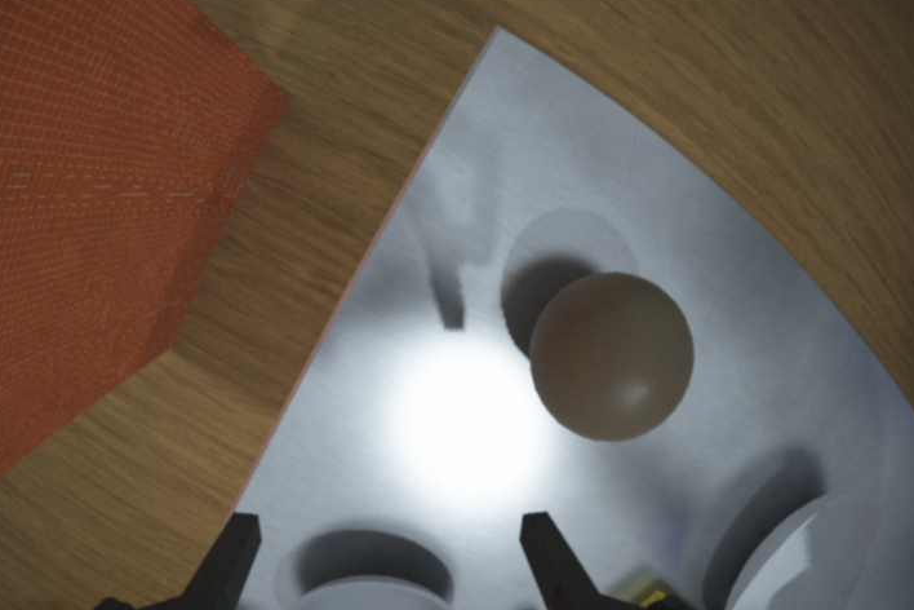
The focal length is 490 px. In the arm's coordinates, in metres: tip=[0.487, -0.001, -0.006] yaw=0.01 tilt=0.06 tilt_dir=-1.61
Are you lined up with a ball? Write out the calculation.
Ball: pixel (611, 357)
Where the gripper would land: (390, 415)
Error right in the picture ≈ 0.066 m
Error up in the picture ≈ 0.042 m
Picture right, in the arm's axes = (cos(yaw), sin(yaw)) = (cos(0.01), sin(0.01)) = (1.000, 0.010)
Picture up, in the arm's axes = (-sin(yaw), cos(yaw)) = (-0.010, 1.000)
Move = error right × picture right + error up × picture up = 0.066 × (1.000, 0.010) + 0.042 × (-0.010, 1.000) = (0.066, 0.043) m
Goal = tip + move = (0.487, -0.001) + (0.066, 0.043) = (0.553, 0.042) m
Length of the move = √(0.066² + 0.043²) = 0.079 m
Lined up (within 0.02 m)? 0.079 ≥ 0.02, so no
